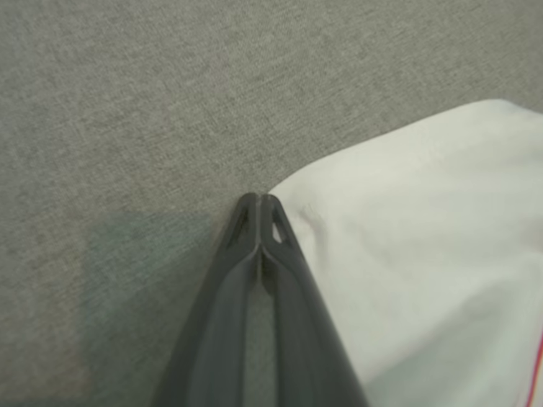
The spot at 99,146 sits 8.7 cm from the camera.
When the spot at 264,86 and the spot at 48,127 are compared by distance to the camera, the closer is the spot at 48,127.
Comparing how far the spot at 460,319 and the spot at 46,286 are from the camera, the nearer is the spot at 46,286.
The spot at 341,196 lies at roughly 10.5 cm from the camera.
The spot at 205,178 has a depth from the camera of 9.4 cm.
